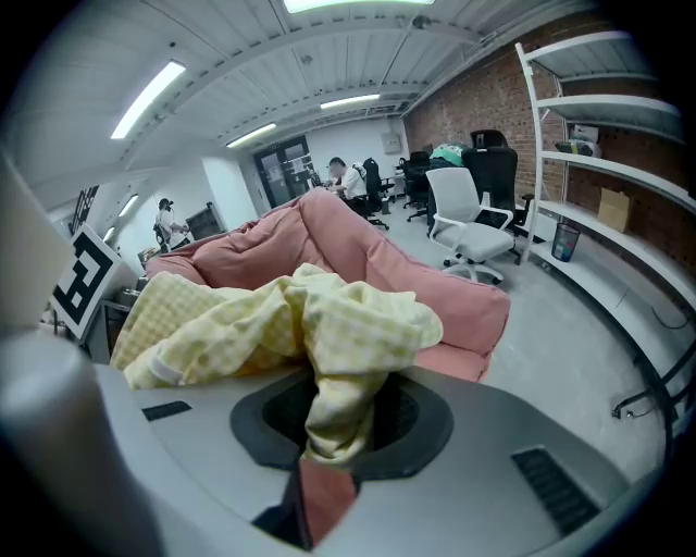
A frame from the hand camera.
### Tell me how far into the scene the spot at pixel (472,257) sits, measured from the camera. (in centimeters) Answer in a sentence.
The camera is 85.8 centimeters from the spot at pixel (472,257).

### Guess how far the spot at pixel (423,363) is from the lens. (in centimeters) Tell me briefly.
Approximately 36.0 centimeters.

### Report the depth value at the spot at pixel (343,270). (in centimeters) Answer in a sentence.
It's about 52.8 centimeters away.

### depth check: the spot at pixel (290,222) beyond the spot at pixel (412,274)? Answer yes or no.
Yes

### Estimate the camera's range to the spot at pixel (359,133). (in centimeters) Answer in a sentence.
Its depth is about 388.1 centimeters.

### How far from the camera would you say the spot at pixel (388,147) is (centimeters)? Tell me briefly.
Roughly 412.4 centimeters from the viewpoint.

